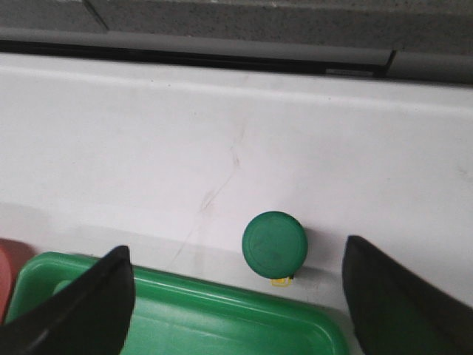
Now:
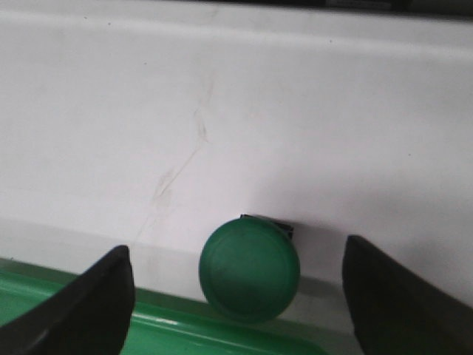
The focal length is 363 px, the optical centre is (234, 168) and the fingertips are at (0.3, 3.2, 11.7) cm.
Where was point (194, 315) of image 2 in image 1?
[229, 290]
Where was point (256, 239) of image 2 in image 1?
[280, 223]
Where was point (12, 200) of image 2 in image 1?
[94, 212]
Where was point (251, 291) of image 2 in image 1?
[276, 256]
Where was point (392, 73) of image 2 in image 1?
[375, 121]
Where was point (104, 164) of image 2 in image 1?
[163, 185]
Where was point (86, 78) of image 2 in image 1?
[152, 123]
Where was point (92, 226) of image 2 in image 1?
[153, 231]
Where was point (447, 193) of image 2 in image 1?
[417, 207]
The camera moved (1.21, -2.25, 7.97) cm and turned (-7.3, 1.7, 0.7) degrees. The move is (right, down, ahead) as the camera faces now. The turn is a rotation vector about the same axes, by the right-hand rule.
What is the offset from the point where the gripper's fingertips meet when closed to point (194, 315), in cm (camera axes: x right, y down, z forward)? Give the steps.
Same point in image 1: (229, 290)
Lens distortion: small
Corrected for the turn = (229, 290) rotated by (7.3, -1.7, -0.7) degrees = (220, 241)
Shift in y = 241 - 315 = -74 px
Pixels from centre = 241 - 168 = 73 px
Depth = (focal length * move down - pixels from centre * move ahead) / shift = (363 * (-2.25) - 73 * 7.97) / (-74) = (-816.75 - 581.81) / (-74) = -1398.56 / (-74) = 18.9 cm
Right of the camera = (x - centre x) * depth / focal length = (194 - 234) * 18.9 / 363 = -2.1 cm
Down from the camera = (y - centre y) * depth / focal length = (315 - 168) * 18.9 / 363 = 7.7 cm
From the fingertips = (right, down, depth) - fingertips = (-2.1, 7.7, 18.9) - (0.3, 3.2, 11.7) = (-2.4, 4.5, 7.2) cm
Would closing now pinch that exact spot? no
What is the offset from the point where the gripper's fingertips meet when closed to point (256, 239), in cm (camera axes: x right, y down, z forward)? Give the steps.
Same point in image 1: (280, 223)
Lens distortion: small
Corrected for the turn = (280, 223) rotated by (7.3, -1.7, -0.7) degrees = (269, 176)
Shift in y = 176 - 239 = -63 px
Pixels from centre = 176 - 168 = 8 px
Depth = (focal length * move down - pixels from centre * move ahead) / shift = (363 * (-2.25) - 8 * 7.97) / (-63) = (-816.75 - 63.76) / (-63) = -880.51 / (-63) = 14.0 cm
Right of the camera = (x - centre x) * depth / focal length = (256 - 234) * 14.0 / 363 = 0.8 cm
Down from the camera = (y - centre y) * depth / focal length = (239 - 168) * 14.0 / 363 = 2.7 cm
From the fingertips = (right, down, depth) - fingertips = (0.8, 2.7, 14.0) - (0.3, 3.2, 11.7) = (0.5, -0.5, 2.3) cm
Would closing now pinch that exact spot? no
